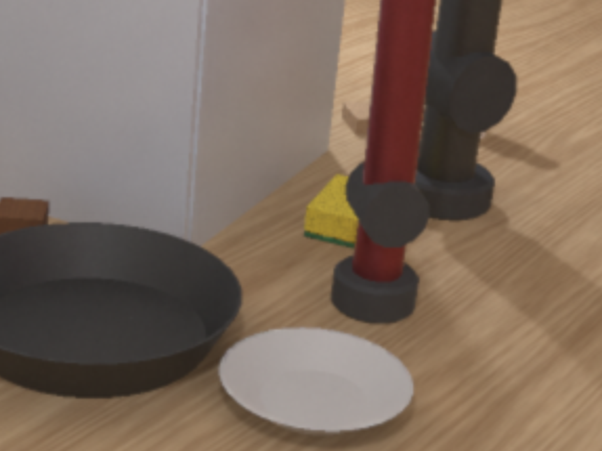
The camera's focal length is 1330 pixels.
Q1. If you measured straight from the plate located at (315, 380) to the point at (149, 89) with a ruler, what would you get, in cm? Tell me briefly.
A1. The distance is about 31.4 cm.

Q2. How far does the camera sit from the point at (139, 391), in cm? Tell me briefly.
A2. Close to 100.8 cm.

Q3. Would you say the plate located at (315, 380) lies more than 51 cm from where the camera is? (yes/no)
A3. Yes

Q4. When you look at this photo, can you tell me which of the two, the point at (246, 374) or the point at (510, 298), is positioned farther away from the camera that took it? Tell me briefly.
A4. Looks like the point at (510, 298).

Q5. Tell me the distance between the point at (246, 374) and the point at (407, 164). Measure in cm. Tell me briefly.
A5. It's about 22.4 cm.

Q6. Give me the direct distance from the point at (177, 3) to the point at (139, 391). Measure in cm. Tell me briefly.
A6. My estimate is 34.2 cm.

Q7. Where along the depth axis is the point at (105, 286), counting from the camera, in cm? Tell me briefly.
A7. The point at (105, 286) sits about 115.4 cm away.

